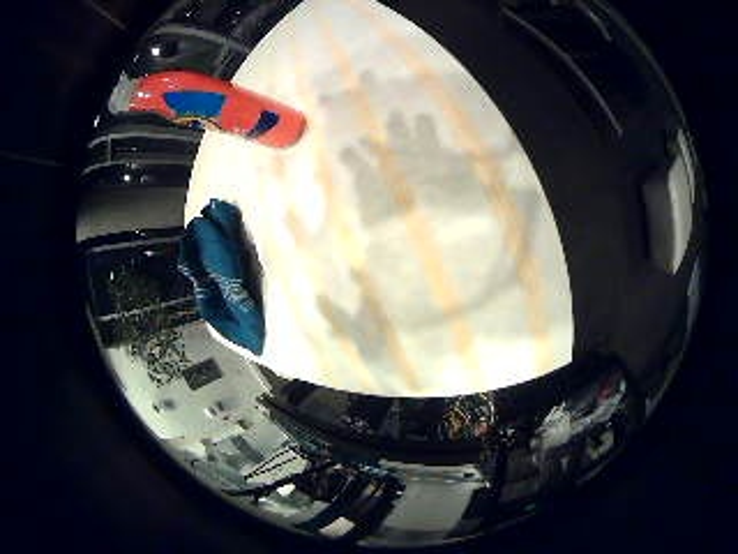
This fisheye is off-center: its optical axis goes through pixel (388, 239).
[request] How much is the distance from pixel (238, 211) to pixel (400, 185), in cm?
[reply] My estimate is 30.9cm.
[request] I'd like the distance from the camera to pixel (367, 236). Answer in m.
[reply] Somewhere near 0.153m.
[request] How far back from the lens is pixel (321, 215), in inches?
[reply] Estimated at 6.7in.
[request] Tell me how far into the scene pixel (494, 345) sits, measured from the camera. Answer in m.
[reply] Estimated at 0.115m.
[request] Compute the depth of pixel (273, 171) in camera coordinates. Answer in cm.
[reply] I'd say 20.4cm.
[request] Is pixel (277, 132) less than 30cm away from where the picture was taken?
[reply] yes
